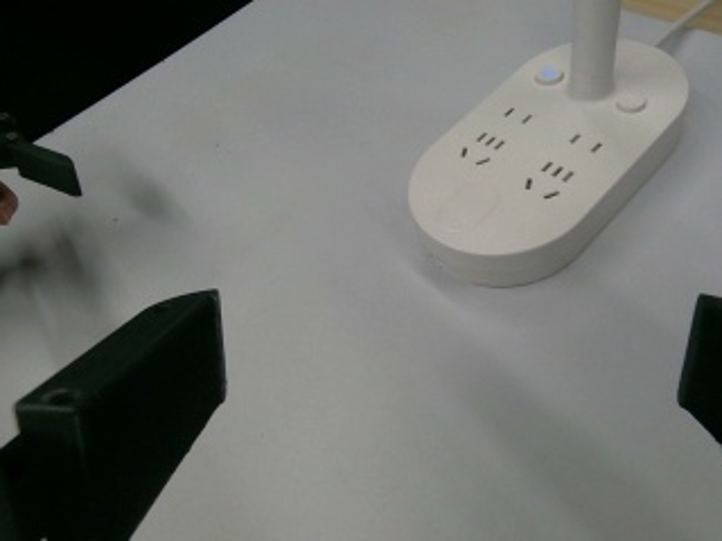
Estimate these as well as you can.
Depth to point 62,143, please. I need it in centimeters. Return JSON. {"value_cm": 48.1}
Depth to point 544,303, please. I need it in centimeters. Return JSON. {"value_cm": 23.6}
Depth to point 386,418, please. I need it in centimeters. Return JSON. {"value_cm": 23.1}
